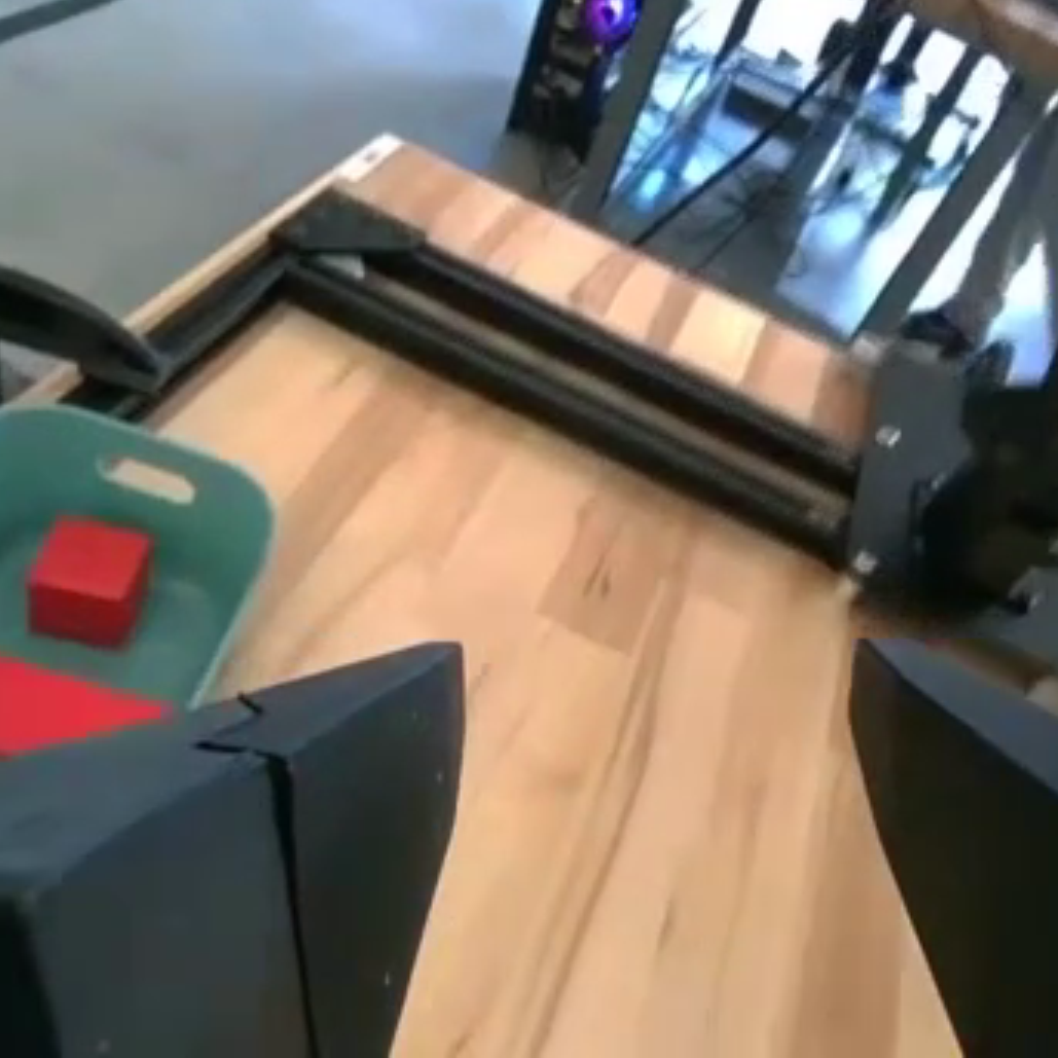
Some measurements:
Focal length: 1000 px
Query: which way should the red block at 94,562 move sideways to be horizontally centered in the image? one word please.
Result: right
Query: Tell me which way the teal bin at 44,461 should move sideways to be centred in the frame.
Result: right
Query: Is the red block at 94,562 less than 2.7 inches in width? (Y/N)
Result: Y
